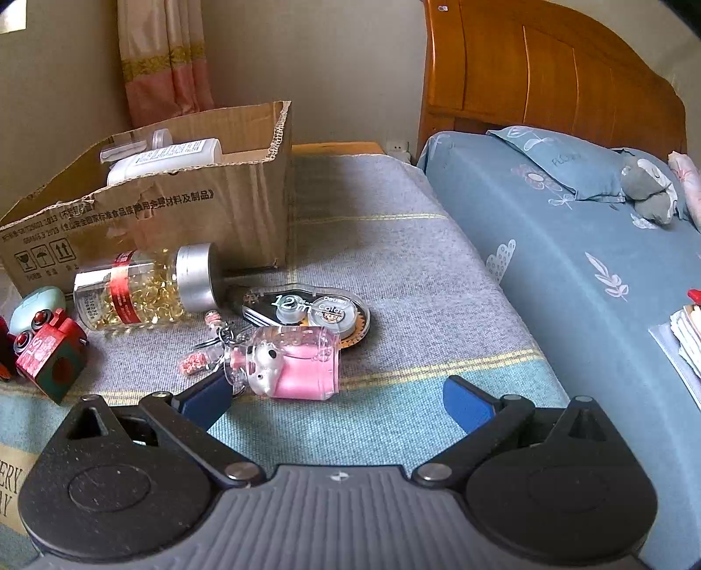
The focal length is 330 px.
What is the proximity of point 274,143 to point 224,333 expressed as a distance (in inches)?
4.81

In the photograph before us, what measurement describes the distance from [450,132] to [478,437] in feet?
3.370

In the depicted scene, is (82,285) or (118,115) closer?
(82,285)

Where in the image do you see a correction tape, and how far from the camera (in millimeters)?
[311,307], 176 millimeters

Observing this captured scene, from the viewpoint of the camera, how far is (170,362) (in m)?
0.160

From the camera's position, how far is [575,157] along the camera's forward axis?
65.0 cm

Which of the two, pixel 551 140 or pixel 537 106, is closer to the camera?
pixel 551 140

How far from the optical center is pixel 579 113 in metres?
0.841

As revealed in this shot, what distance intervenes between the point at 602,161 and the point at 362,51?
84.7cm

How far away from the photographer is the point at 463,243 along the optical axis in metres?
0.245

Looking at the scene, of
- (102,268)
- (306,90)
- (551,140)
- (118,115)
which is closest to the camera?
(102,268)

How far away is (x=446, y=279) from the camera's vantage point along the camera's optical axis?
8.27 inches

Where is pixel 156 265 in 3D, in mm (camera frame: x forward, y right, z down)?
(162, -104, -20)

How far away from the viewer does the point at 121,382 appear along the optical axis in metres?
0.147

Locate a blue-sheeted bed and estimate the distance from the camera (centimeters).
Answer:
[592,272], 40.4 centimeters

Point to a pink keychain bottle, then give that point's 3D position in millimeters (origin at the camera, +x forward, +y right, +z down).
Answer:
(294,364), at (134, -20, 27)

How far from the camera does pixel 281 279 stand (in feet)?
0.686

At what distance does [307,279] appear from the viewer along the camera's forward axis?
20.9 cm

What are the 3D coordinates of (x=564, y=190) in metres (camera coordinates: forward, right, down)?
(0.627, 0.544, -0.269)

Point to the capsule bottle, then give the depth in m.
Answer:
(140, 290), 0.154 m

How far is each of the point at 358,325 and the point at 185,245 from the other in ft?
0.353

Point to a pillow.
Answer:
(565, 162)
